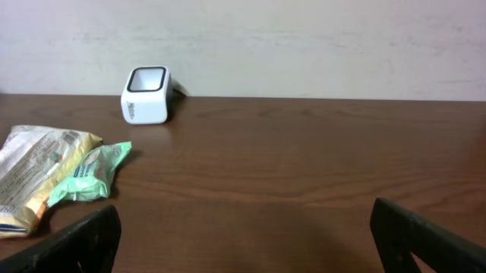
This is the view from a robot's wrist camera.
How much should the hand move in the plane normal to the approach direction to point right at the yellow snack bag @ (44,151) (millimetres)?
Shift 268mm left and 86mm down.

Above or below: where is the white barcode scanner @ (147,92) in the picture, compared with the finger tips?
In the picture, the white barcode scanner @ (147,92) is above the finger tips.

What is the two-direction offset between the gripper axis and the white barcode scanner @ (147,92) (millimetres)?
Move the gripper 183mm left and 50mm down.

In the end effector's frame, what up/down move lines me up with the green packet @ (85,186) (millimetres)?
Go 113mm down.

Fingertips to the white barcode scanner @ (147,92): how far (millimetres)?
It measures 439mm.

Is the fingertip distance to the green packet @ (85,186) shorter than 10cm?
No.

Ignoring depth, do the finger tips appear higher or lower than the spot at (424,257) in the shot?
In the shot, the finger tips appear higher than the spot at (424,257).

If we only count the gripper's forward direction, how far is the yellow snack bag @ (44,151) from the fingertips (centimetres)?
The yellow snack bag @ (44,151) is 21.9cm ahead.

